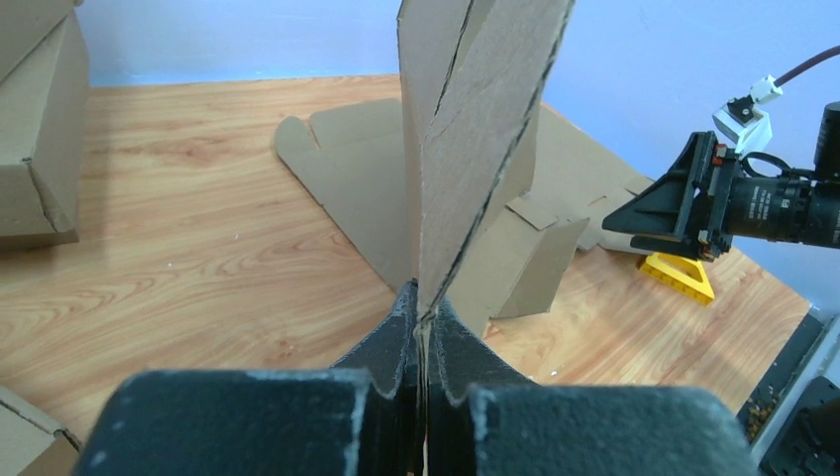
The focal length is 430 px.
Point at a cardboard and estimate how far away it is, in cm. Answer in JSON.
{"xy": [45, 86], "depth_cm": 30.9}
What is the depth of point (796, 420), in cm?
44.5
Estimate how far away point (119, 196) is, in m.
0.412
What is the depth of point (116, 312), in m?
0.333
